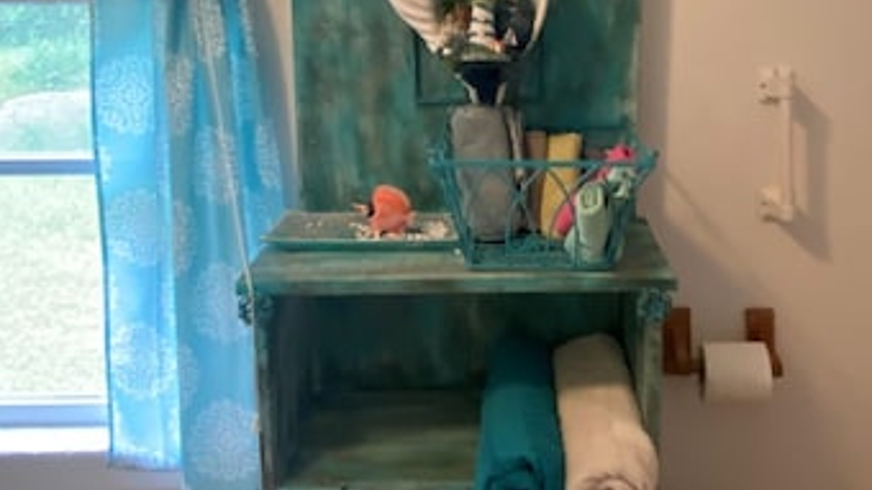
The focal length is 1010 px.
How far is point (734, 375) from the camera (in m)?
1.661
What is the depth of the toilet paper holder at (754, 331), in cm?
174.0
